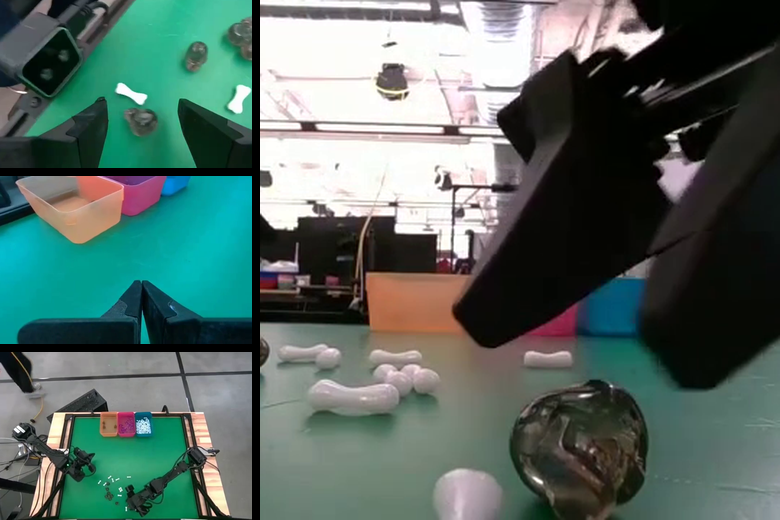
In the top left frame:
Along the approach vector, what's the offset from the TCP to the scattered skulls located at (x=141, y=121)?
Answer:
1.0cm
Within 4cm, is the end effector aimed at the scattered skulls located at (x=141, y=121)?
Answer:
yes
